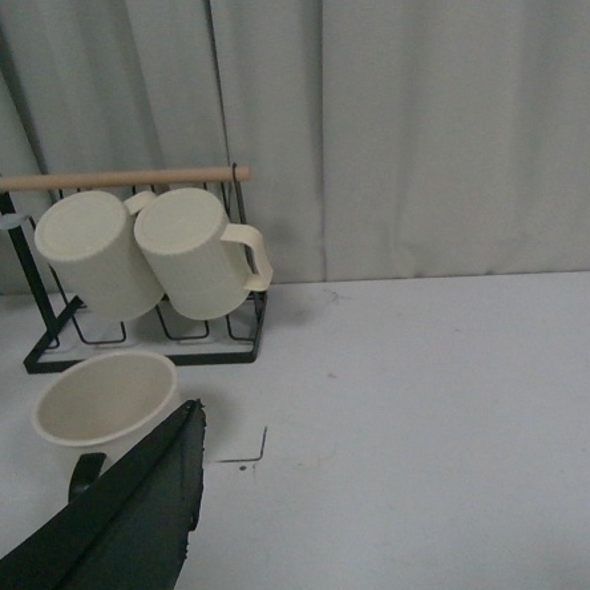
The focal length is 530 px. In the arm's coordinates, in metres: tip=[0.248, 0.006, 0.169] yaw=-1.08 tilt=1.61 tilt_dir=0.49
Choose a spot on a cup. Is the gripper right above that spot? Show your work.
Cup: at (102, 397)
Where the gripper would land: below the image
Offset right in the image ≈ -0.207 m
Offset up in the image ≈ 0.236 m
Image right, in the arm's axes = (cos(yaw), sin(yaw)) = (cos(-1.08), sin(-1.08)) = (0.471, -0.882)
Image up, in the arm's axes = (-sin(yaw), cos(yaw)) = (0.882, 0.471)
Move = offset right * image right + offset up * image up = -0.207 * (0.471, -0.882) + 0.236 * (0.882, 0.471) = (0.111, 0.294) m
New position = tip + move = (0.248, 0.006) + (0.111, 0.294) = (0.359, 0.300) m
Length of the move = sqrt(0.111^2 + 0.294^2) = 0.314 m
Lined up (within 0.02 m)? 0.314 >= 0.02, so no
